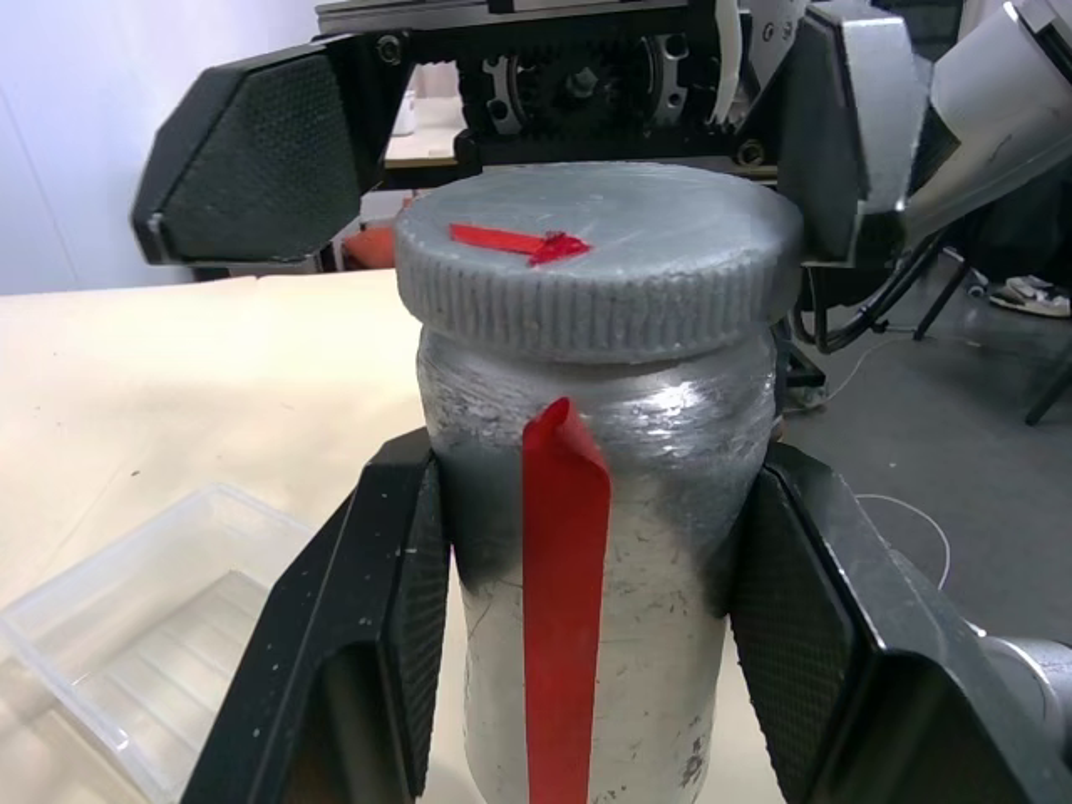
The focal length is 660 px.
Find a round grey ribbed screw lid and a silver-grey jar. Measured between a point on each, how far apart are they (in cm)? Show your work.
Round grey ribbed screw lid: pixel (690, 267), depth: about 6.1 cm
Silver-grey jar: pixel (642, 327), depth: about 6.2 cm
Offset across the image: about 0.7 cm
Depth offset = 6.2 - 6.1 = 0.1 cm
Distance = sqrt(offset across the image^2 + depth offset^2) = sqrt(0.7^2 + 0.1^2) = 0.7 cm
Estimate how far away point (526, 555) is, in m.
0.07
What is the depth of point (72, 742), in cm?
24.3
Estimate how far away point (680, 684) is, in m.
0.09
